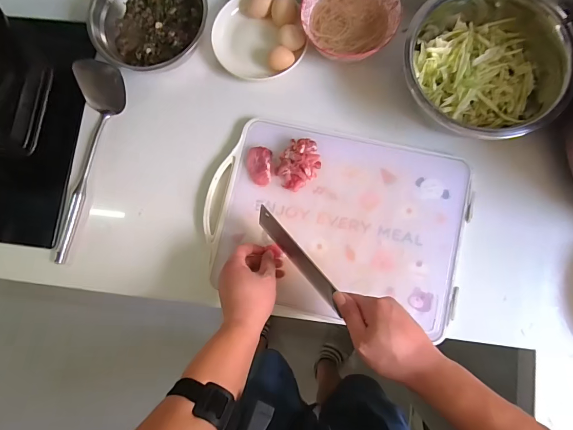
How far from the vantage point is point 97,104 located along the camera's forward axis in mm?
633

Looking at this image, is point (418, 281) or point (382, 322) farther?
point (418, 281)

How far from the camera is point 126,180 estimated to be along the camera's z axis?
0.641m

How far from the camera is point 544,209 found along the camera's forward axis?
0.529 metres

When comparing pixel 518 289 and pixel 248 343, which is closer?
pixel 248 343

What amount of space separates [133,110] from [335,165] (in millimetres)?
397

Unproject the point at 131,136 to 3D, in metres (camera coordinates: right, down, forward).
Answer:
(-0.298, -0.150, 0.638)

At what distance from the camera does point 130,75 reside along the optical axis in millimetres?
609

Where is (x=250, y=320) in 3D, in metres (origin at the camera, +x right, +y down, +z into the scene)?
(-0.047, 0.136, 0.427)

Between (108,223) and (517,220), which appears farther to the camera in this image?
(108,223)

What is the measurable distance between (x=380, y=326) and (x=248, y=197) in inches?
12.38

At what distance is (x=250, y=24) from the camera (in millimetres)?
626

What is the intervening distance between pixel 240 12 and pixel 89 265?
0.548 m

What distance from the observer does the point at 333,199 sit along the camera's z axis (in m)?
0.571

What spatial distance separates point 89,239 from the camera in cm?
61.5

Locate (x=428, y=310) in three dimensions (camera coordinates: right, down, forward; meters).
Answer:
(0.233, 0.157, 0.540)

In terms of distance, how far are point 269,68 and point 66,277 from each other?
52.5cm

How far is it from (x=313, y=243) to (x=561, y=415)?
0.482 meters

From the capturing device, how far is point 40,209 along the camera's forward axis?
92.3cm

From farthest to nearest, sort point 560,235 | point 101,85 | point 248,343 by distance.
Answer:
point 101,85 > point 560,235 > point 248,343

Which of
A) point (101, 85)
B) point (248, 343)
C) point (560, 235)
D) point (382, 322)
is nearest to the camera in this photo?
point (382, 322)

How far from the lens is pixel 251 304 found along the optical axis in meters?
0.443

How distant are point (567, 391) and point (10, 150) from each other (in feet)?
3.386
